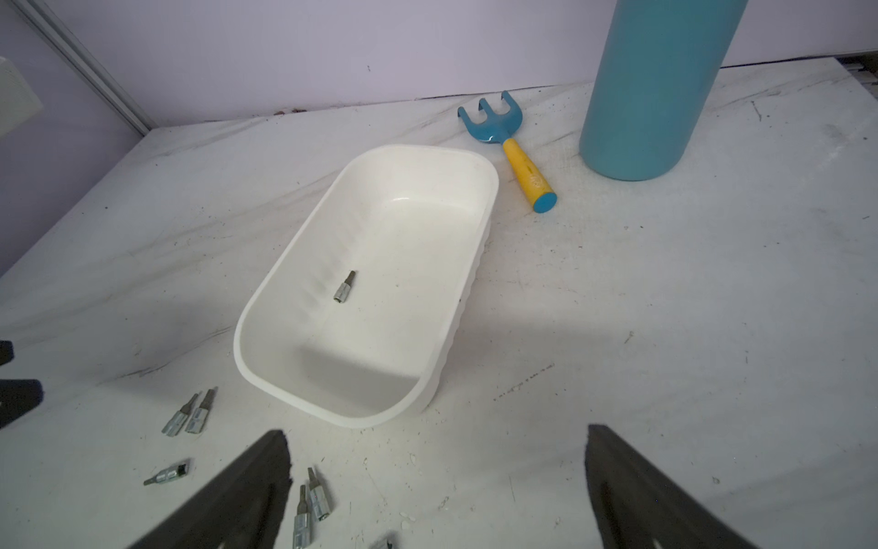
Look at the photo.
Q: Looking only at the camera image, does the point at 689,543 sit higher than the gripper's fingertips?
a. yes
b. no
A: b.
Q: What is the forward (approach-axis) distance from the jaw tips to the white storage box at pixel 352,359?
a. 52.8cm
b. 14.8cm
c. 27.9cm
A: b.
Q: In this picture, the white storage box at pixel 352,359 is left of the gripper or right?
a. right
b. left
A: b.
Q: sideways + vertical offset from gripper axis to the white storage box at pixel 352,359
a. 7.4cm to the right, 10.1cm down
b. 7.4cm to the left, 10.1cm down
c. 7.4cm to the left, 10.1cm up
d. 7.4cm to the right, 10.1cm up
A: b.
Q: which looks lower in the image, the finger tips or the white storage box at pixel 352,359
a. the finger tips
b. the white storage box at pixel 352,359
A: a.
